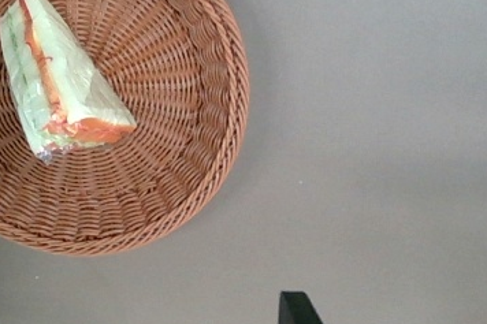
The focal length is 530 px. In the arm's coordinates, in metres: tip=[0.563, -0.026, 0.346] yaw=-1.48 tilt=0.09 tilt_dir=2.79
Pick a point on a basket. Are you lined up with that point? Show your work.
Basket: at (177, 56)
Spot straight below the gripper: (165, 98)
Error right in the picture ≈ 0.012 m
Error up in the picture ≈ 0.038 m
Picture right, in the arm's axes = (cos(yaw), sin(yaw)) = (cos(-1.48), sin(-1.48)) = (0.091, -0.996)
Picture up, in the arm's axes = (-sin(yaw), cos(yaw)) = (0.996, 0.091)
Move = error right × picture right + error up × picture up = 0.012 × (0.091, -0.996) + 0.038 × (0.996, 0.091) = (0.039, -0.008) m
New position = tip + move = (0.563, -0.026) + (0.039, -0.008) = (0.602, -0.034) m
Distance to move = √(0.039² + (-0.008)²) = 0.040 m
Lined up (within 0.02 m)? 0.040 ≥ 0.02, so no
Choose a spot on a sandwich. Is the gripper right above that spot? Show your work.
Sandwich: at (59, 79)
Spot straight below the gripper: (165, 98)
Error right in the picture ≈ -0.073 m
Error up in the picture ≈ 0.032 m
Picture right, in the arm's axes = (cos(yaw), sin(yaw)) = (cos(-1.48), sin(-1.48)) = (0.091, -0.996)
Picture up, in the arm's axes = (-sin(yaw), cos(yaw)) = (0.996, 0.091)
Move = error right × picture right + error up × picture up = -0.073 × (0.091, -0.996) + 0.032 × (0.996, 0.091) = (0.025, 0.076) m
New position = tip + move = (0.563, -0.026) + (0.025, 0.076) = (0.588, 0.050) m
Distance to move = √(0.025² + 0.076²) = 0.080 m
Lined up (within 0.02 m)? 0.080 ≥ 0.02, so no
